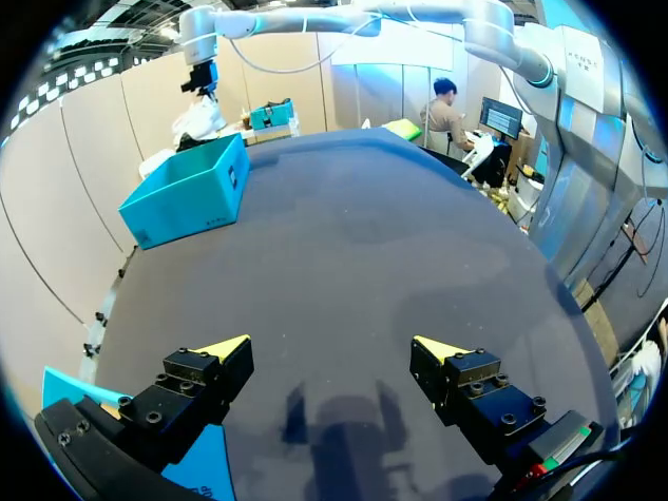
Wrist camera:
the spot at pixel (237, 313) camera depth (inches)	12
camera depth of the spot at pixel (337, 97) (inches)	75
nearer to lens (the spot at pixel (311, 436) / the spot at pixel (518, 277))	spot at pixel (311, 436)
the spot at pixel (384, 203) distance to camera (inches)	19
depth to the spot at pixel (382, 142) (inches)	32
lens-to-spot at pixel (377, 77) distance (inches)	65
